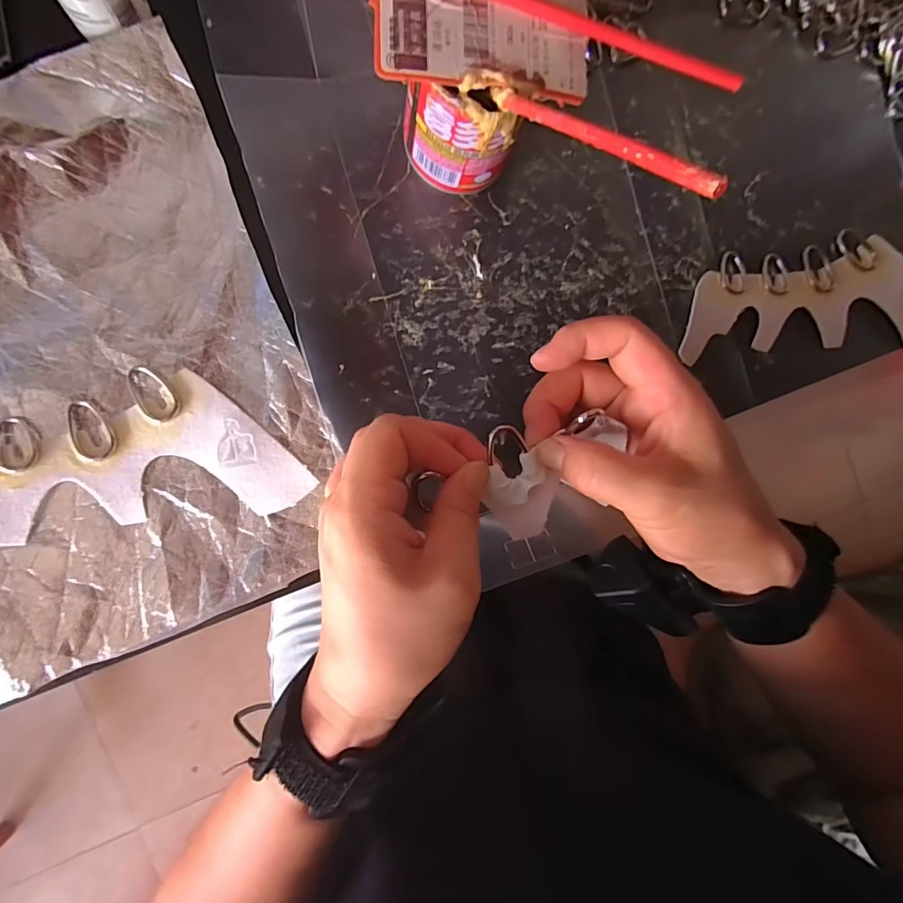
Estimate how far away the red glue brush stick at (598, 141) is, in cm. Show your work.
Opposite edges: (498, 96), (724, 191)
Actual size: about 9.0 cm
Apparent size = sqrt((724 - 498)^2 + (191 - 96)^2) = 245 px
Focal length: about 470 px
Distance = focal length * actual size / apparent size = 470 * 9.0 / 245 = 17.3 cm
